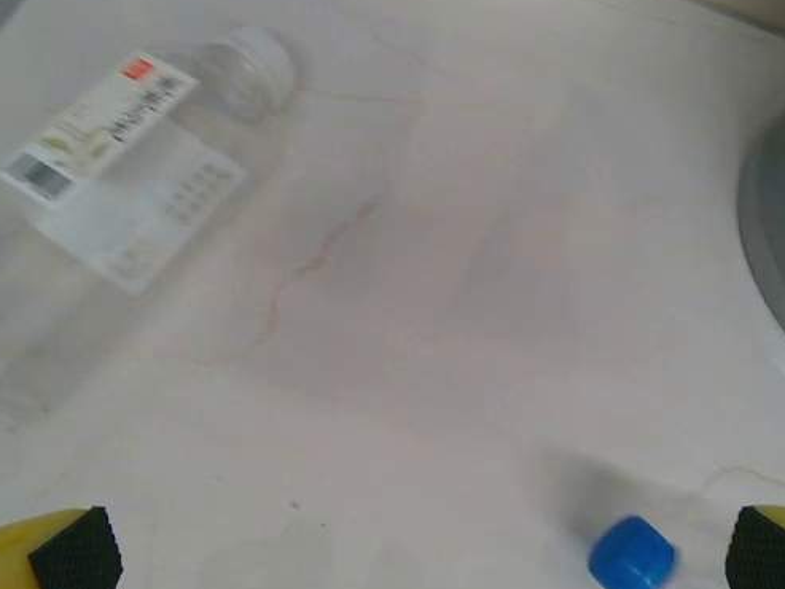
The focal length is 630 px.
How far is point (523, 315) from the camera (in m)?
0.301
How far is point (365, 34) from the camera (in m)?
0.347
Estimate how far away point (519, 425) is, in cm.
28.1
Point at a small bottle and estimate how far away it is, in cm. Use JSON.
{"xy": [27, 276], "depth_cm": 26.9}
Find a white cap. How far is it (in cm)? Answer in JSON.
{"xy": [257, 45], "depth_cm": 28.0}
